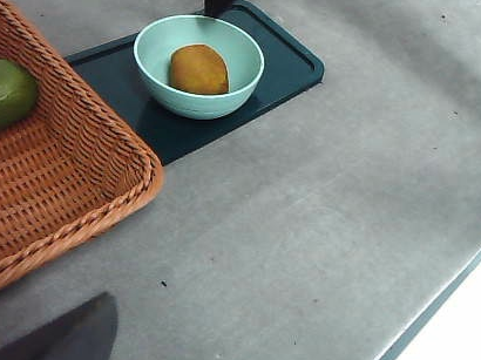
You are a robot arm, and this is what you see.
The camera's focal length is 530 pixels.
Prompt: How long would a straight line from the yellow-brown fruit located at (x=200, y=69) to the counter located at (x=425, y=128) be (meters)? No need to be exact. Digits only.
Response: 0.26

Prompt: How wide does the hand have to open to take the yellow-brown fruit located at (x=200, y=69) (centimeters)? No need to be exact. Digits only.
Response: 6

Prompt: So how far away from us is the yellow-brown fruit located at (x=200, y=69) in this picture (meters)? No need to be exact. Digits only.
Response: 0.51

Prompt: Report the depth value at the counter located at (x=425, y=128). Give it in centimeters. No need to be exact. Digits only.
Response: 60

